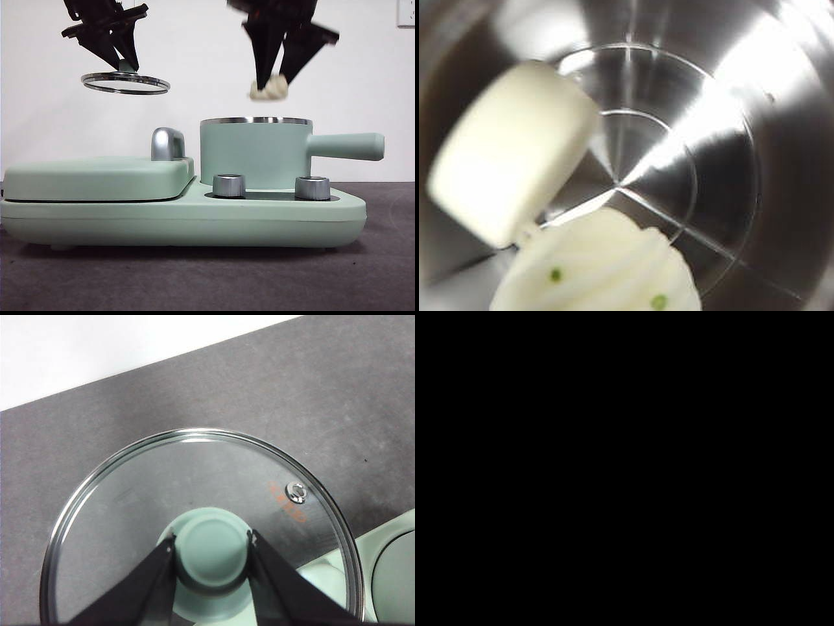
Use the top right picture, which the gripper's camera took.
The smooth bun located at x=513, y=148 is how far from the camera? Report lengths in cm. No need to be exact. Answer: 17 cm
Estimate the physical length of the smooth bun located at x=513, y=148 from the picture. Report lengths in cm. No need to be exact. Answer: 6 cm
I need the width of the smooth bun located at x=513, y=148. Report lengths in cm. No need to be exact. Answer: 4 cm
